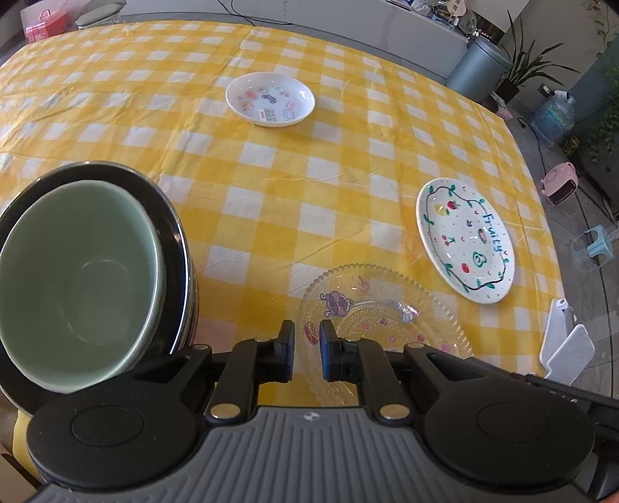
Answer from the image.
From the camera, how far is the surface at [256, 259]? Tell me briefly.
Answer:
The range from the camera to the surface at [256, 259] is 22.0 cm.
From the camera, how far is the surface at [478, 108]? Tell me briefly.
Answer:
The range from the camera to the surface at [478, 108] is 45.7 cm.
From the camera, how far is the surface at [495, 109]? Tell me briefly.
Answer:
The range from the camera to the surface at [495, 109] is 131.2 cm.
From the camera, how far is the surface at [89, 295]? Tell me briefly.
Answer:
The range from the camera to the surface at [89, 295] is 13.2 cm.
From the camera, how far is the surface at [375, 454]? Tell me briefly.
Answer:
The range from the camera to the surface at [375, 454] is 4.6 cm.
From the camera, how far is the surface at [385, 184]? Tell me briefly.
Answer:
The range from the camera to the surface at [385, 184] is 28.6 cm.
